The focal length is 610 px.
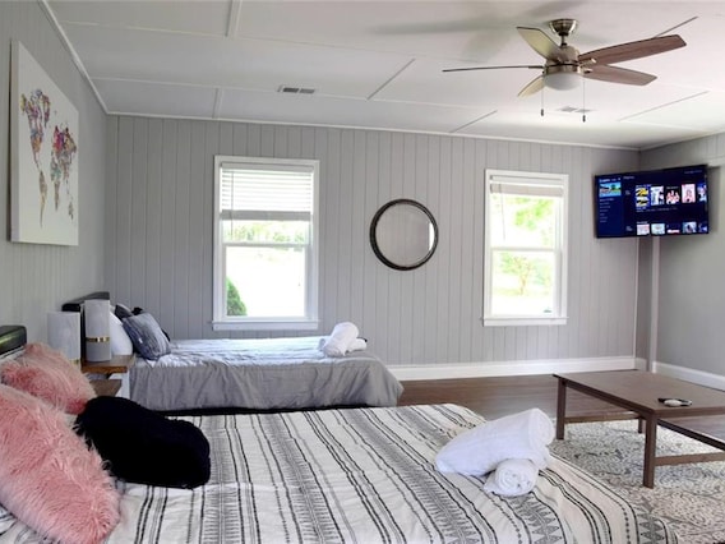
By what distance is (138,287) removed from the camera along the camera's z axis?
5.79m

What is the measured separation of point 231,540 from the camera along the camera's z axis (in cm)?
163

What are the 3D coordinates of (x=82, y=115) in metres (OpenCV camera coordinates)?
(-2.02, -1.13, 4.42)

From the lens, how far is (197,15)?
340 cm

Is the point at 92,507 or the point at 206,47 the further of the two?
the point at 206,47

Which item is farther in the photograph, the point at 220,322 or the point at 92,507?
the point at 220,322

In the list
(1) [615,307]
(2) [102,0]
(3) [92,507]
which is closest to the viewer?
(3) [92,507]

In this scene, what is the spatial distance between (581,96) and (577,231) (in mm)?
2337

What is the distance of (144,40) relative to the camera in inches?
149

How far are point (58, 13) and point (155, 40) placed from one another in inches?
22.7

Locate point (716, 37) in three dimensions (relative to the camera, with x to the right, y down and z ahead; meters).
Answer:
(2.10, -1.39, 3.54)

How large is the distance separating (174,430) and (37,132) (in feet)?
5.79

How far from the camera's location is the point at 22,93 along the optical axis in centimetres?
269

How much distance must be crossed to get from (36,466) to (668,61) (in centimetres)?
422

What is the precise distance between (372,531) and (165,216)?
4.74 meters

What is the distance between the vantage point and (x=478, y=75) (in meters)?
4.39

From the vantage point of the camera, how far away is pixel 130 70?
4.38m

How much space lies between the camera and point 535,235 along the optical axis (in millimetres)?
6889

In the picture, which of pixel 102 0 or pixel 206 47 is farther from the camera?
pixel 206 47

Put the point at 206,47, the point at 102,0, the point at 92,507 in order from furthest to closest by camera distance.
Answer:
the point at 206,47, the point at 102,0, the point at 92,507

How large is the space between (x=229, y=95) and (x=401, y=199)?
2155 millimetres

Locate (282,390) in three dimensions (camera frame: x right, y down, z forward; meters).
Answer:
(-0.57, 0.85, 4.37)

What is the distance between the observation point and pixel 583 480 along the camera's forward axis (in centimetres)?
212
